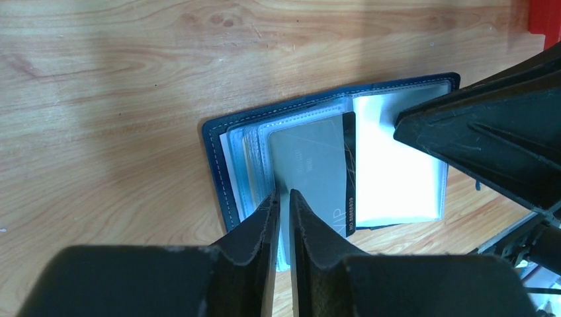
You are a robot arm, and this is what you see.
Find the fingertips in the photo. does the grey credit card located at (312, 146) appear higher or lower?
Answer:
Higher.
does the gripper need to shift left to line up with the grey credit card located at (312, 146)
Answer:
No
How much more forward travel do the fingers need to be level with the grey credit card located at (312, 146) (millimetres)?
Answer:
About 22 mm.
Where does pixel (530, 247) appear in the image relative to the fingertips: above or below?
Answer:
Below.
